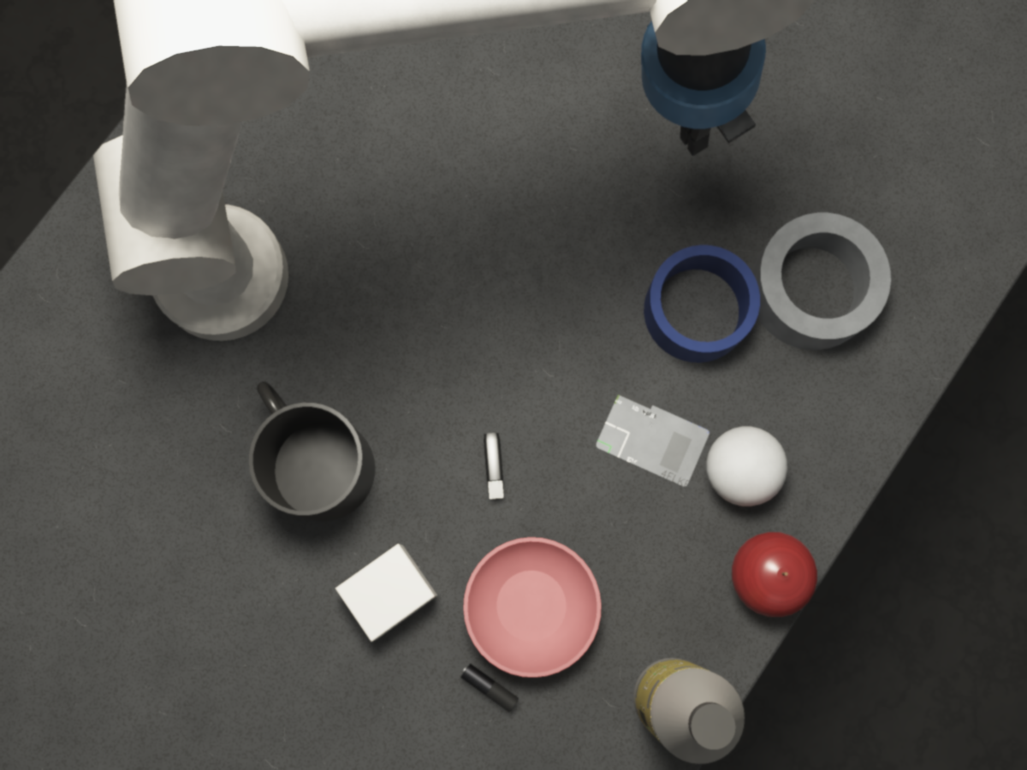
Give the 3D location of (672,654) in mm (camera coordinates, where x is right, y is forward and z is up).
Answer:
(134, 994, -228)

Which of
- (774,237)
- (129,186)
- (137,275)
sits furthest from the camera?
(774,237)

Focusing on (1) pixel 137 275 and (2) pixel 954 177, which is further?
(2) pixel 954 177

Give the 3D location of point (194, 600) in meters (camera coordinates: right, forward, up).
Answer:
(-0.271, 0.999, -0.183)

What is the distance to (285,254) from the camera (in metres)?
1.05

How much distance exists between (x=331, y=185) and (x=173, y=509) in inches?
12.55

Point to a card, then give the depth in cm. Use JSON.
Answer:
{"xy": [652, 439], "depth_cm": 102.3}

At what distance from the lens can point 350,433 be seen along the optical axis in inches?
40.12

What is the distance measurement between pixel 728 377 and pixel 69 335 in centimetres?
58.2

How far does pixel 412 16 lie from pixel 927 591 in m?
1.38

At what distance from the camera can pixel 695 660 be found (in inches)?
39.10

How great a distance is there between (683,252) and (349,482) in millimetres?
347

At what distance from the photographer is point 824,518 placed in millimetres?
1014

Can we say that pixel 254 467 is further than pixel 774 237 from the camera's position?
No

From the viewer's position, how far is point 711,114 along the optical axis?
0.79m

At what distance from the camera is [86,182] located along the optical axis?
105.9 centimetres

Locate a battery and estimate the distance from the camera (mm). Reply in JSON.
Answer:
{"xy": [489, 687], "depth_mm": 975}

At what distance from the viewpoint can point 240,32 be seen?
0.54 m

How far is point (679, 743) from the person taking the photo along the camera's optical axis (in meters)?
0.83
